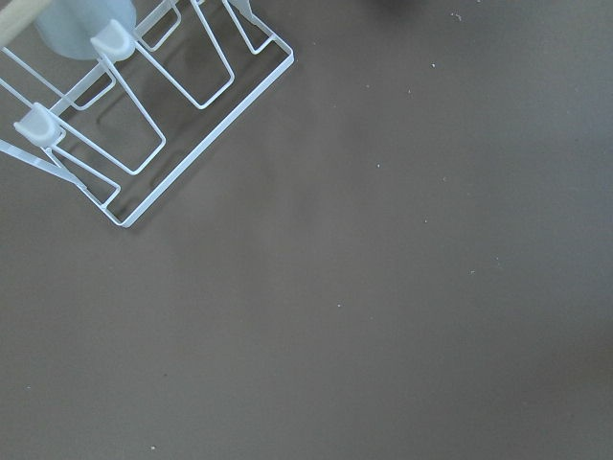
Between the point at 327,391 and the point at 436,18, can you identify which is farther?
the point at 436,18

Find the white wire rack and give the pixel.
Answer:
(145, 126)

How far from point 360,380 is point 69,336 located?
10.26 inches

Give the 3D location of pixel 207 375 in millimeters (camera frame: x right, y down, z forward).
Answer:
(-87, 124, 388)

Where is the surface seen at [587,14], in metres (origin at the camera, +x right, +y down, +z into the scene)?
(0.266, -0.206, 0.419)

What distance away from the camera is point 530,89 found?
1.350ft

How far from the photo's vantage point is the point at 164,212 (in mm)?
409

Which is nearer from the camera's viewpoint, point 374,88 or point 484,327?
point 484,327

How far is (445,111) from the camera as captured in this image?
412mm

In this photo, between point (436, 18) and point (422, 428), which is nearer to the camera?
point (422, 428)

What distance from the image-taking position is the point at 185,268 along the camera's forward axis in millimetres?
401

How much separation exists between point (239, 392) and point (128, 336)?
11.0 cm

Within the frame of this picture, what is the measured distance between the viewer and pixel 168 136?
0.42 m

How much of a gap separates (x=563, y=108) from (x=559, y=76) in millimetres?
32

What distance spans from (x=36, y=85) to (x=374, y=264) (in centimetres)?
36.3

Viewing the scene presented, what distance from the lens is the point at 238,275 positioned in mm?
399

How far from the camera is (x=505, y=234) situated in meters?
0.40

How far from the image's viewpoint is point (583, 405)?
0.37m
